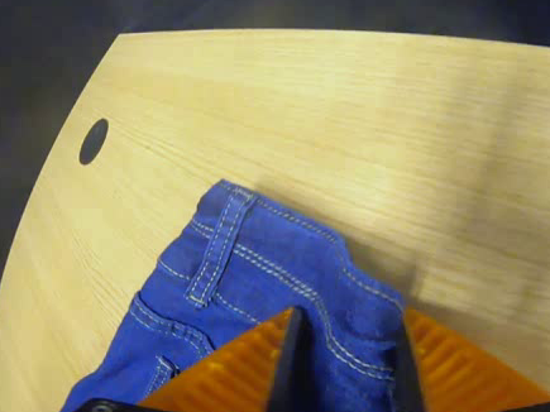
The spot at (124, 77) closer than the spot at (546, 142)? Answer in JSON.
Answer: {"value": false}
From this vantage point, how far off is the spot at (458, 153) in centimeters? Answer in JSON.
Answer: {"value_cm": 14.4}
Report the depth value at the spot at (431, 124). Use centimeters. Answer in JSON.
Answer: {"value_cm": 15.4}
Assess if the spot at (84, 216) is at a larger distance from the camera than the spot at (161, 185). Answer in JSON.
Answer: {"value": true}
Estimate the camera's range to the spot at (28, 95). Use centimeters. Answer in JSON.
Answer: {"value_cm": 35.9}
